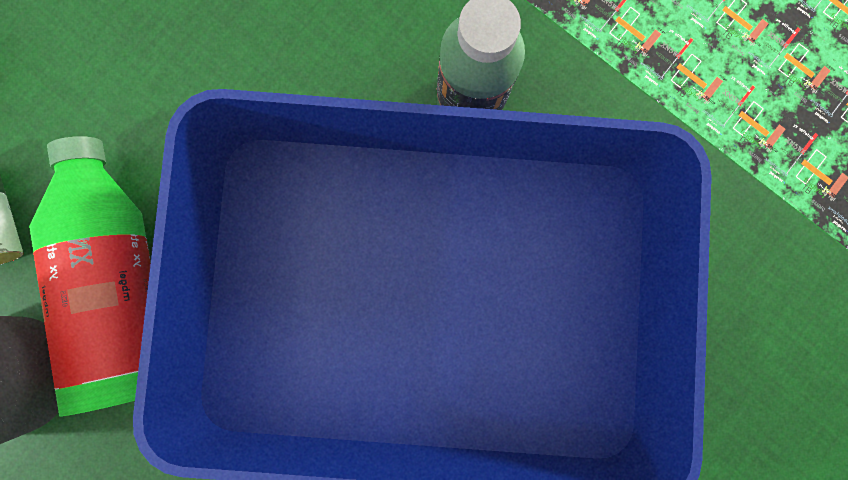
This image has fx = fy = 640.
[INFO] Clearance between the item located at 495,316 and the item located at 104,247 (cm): 0.6 centimeters
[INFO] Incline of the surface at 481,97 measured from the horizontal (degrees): 90 deg
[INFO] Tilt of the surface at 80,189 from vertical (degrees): 54 deg
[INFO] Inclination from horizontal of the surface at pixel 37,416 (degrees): 88 deg
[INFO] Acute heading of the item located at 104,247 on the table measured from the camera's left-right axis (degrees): 78 deg
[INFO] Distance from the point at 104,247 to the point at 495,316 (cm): 23.4 centimeters
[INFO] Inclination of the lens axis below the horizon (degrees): 84 deg
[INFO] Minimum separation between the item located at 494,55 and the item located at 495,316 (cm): 1.3 centimeters
